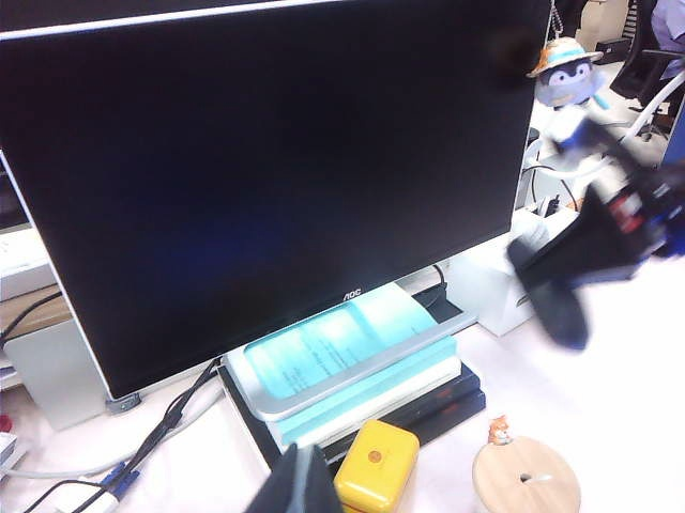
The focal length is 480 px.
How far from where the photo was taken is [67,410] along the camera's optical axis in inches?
25.24

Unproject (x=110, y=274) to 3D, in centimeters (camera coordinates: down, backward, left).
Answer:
(1.3, -40.0, 19.7)

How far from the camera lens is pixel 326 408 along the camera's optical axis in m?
0.55

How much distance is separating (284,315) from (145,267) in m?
0.16

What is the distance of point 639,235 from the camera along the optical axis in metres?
0.30

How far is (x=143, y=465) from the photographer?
605 millimetres

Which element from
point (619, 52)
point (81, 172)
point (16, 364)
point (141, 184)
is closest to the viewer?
point (81, 172)

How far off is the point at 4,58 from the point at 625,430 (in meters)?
0.74

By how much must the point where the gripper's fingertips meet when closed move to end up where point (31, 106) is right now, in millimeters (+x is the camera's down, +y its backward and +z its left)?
(-137, -224, 200)

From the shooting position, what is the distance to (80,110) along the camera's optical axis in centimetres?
33.4

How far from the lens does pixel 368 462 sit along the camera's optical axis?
17.71 inches

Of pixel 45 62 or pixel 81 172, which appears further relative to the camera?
pixel 81 172

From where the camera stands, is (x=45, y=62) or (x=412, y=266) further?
(x=412, y=266)

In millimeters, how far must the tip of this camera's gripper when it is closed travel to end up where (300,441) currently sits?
481

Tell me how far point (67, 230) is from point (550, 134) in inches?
14.80

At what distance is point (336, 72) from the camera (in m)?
0.42

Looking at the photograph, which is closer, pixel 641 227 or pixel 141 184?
pixel 641 227

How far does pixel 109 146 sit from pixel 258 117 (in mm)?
115

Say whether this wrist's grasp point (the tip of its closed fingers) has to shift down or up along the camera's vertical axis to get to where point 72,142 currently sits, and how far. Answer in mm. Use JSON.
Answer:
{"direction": "up", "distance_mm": 118}

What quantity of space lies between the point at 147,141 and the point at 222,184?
68 mm

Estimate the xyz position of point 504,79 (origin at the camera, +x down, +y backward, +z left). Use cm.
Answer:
(-19.3, -52.9, -16.6)

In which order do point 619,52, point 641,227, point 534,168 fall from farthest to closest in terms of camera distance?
1. point 619,52
2. point 534,168
3. point 641,227

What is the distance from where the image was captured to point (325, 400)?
556 millimetres

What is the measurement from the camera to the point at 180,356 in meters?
0.47

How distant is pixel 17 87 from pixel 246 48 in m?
0.15

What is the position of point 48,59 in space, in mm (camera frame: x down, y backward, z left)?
(-128, -312, 194)

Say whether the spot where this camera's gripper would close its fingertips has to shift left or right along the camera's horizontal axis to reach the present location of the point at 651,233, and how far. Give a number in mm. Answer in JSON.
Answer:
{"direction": "right", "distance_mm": 190}
